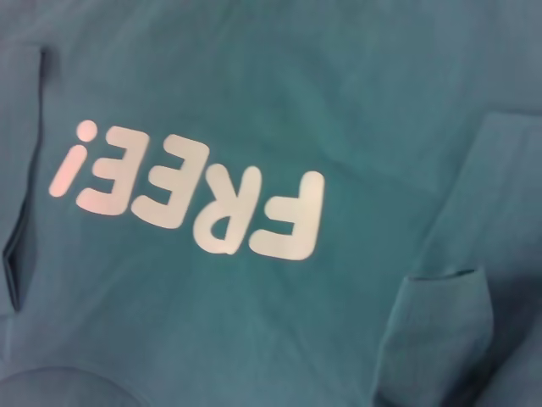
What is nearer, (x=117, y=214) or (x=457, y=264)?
(x=457, y=264)

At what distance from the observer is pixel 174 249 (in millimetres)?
286

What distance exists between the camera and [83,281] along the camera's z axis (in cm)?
29.6

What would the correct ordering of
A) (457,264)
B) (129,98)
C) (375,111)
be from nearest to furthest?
(457,264) < (375,111) < (129,98)

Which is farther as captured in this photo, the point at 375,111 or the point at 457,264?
the point at 375,111

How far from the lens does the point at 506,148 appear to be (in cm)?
24.5

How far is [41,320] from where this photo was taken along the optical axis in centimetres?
29.7

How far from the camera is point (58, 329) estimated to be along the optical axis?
0.29 m

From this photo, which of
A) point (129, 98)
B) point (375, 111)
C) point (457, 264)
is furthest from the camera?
point (129, 98)

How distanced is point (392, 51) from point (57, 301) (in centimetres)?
23.5

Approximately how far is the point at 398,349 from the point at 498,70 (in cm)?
14.6

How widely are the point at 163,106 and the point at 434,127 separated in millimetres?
160

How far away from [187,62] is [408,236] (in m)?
0.17

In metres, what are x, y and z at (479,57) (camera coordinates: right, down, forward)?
(0.104, -0.076, 0.265)

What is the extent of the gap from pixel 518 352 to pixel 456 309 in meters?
0.03

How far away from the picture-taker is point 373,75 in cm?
27.9

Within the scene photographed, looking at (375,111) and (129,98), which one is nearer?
(375,111)

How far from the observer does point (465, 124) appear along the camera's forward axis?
25.5cm

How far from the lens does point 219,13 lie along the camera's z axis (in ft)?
1.06

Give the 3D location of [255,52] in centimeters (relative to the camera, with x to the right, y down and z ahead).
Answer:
(-1.2, -9.1, 30.5)

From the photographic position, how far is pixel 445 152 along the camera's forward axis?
0.25m

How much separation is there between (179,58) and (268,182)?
0.10 meters

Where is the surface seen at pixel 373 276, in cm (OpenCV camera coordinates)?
(4.7, 3.4, 24.7)
